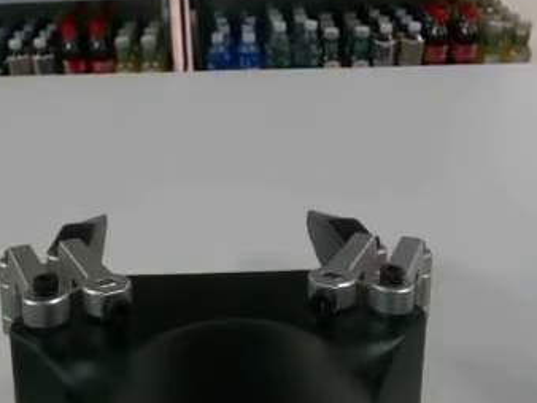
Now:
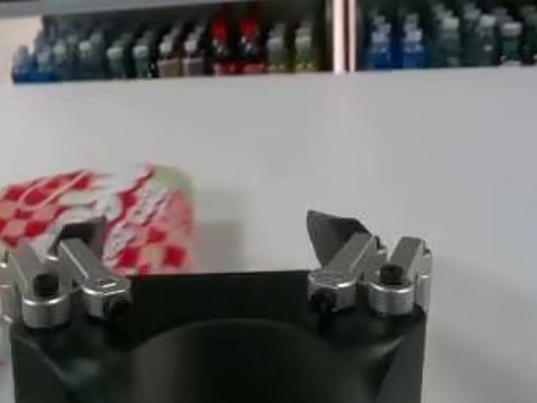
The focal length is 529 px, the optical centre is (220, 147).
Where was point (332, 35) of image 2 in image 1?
[171, 36]
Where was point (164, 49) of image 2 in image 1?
[13, 46]
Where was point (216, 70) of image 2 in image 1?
[66, 68]
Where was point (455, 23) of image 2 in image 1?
[283, 26]
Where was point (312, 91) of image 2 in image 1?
[67, 90]
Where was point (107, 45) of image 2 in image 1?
out of view
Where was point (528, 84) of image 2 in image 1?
[241, 85]
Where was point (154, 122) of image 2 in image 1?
out of view
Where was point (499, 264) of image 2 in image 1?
[132, 226]
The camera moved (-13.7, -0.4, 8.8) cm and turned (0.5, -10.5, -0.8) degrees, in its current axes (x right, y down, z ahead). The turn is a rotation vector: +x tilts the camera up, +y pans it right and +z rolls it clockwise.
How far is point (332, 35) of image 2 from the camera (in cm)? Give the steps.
Match in image 1: (171, 36)
Lens distortion: small
Without the rotation = (171, 36) rotated by (-0.5, 10.5, 0.8) degrees = (270, 41)
Shift in x = 270 - 332 = -62 px
Pixels from centre = 270 - 220 = 50 px
Depth = (focal length * move right - pixels from centre * move ahead) / shift = (529 * (-13.7) - 50 * 8.8) / (-62) = (-7247.3 - 440) / (-62) = -7687.3 / (-62) = 124.0 cm
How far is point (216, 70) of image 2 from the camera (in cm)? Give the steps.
Match in image 1: (66, 68)
Lens distortion: small
Without the rotation = (66, 68) rotated by (-0.5, 10.5, 0.8) degrees = (168, 74)
Shift in x = 168 - 216 = -48 px
Pixels from centre = 168 - 220 = -52 px
Depth = (focal length * move right - pixels from centre * move ahead) / shift = (529 * (-13.7) - (-52) * 8.8) / (-48) = (-7247.3 - (-457.6)) / (-48) = -6789.7 / (-48) = 141.5 cm
